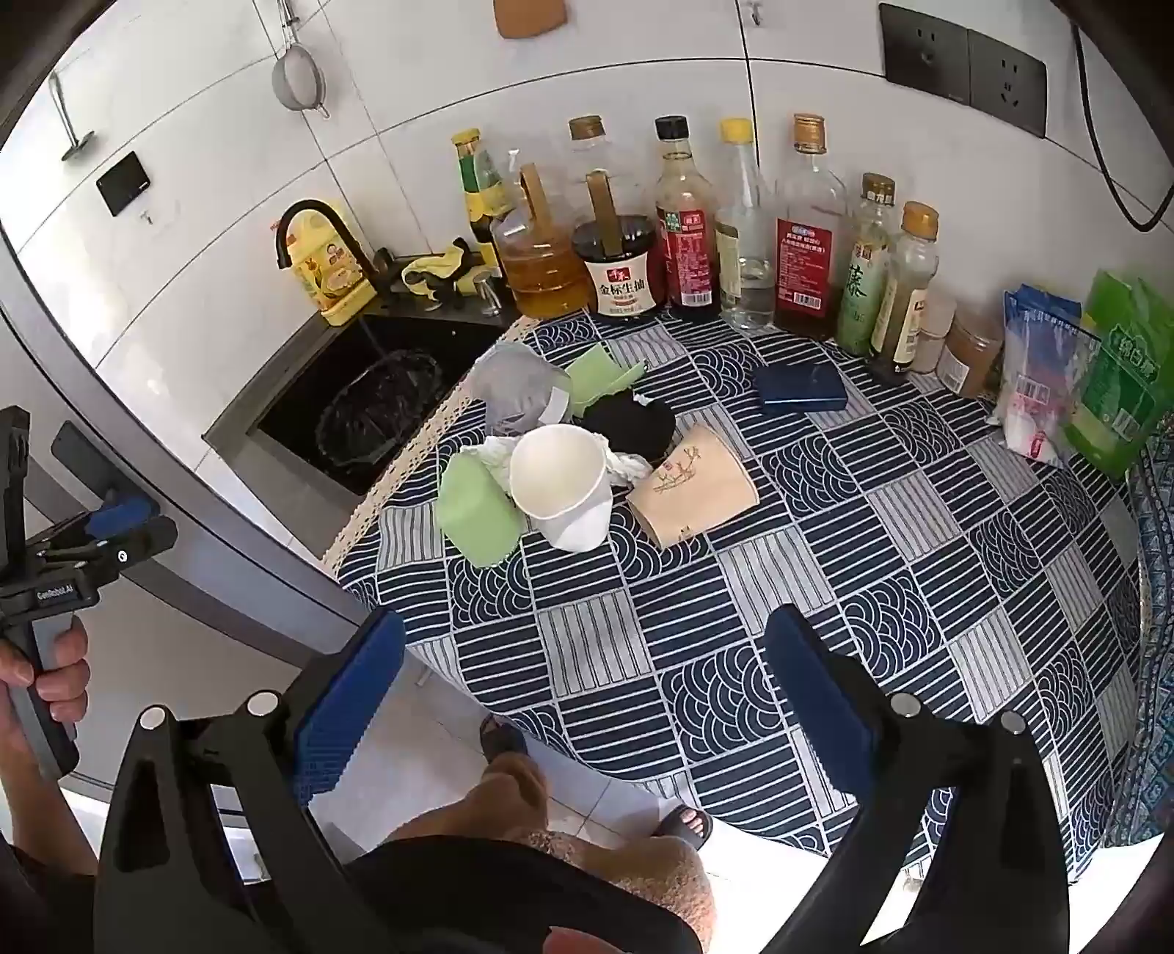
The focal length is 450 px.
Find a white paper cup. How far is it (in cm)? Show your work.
Location: (560, 488)
Opposite edges: (511, 496), (609, 482)
Size in pixels = sqrt((609 - 511)^2 + (496 - 482)^2) = 99 px
Actual size ≈ 6.7 cm
Distance = focal length * actual size / size in pixels = 450 * 6.7 / 99 = 30.5 cm
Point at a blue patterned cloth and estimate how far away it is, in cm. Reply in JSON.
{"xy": [890, 511], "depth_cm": 32.0}
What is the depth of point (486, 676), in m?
0.327
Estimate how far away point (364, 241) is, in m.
0.789
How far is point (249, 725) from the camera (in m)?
0.059
